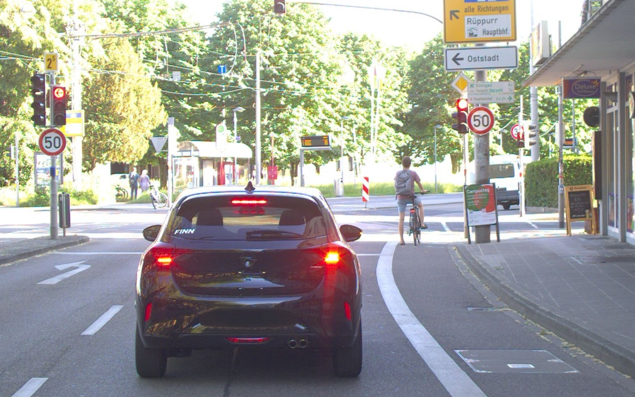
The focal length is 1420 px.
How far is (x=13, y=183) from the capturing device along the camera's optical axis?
241 feet

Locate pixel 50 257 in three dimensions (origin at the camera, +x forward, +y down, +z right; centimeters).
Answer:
(2549, 105, -480)

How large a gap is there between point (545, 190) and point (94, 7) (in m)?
31.3

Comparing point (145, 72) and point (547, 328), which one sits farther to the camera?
point (145, 72)

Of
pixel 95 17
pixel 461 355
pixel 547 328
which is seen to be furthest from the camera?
pixel 95 17

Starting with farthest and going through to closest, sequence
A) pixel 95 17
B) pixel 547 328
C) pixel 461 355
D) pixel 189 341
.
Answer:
1. pixel 95 17
2. pixel 547 328
3. pixel 461 355
4. pixel 189 341

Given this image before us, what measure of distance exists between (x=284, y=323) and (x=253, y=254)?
1.72 feet

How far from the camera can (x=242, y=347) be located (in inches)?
388

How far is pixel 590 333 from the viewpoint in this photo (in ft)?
43.2

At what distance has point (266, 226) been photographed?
1017 cm

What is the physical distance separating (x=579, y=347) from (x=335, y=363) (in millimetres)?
3701

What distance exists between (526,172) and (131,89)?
2591cm

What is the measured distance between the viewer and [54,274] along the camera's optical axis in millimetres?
21918

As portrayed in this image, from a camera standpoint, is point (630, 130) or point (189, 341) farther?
point (630, 130)

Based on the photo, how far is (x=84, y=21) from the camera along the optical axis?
71762mm

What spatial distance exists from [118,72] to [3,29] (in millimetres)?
7077

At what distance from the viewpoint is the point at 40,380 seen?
1060cm

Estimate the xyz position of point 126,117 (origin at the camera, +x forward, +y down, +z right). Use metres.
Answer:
(75.99, -4.31, -10.25)

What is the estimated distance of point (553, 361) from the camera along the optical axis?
39.7ft

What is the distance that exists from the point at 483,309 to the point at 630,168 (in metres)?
11.3

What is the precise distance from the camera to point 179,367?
34.1 feet

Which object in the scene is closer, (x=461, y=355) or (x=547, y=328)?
(x=461, y=355)

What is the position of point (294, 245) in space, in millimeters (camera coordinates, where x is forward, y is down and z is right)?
(10045, 331, -160)
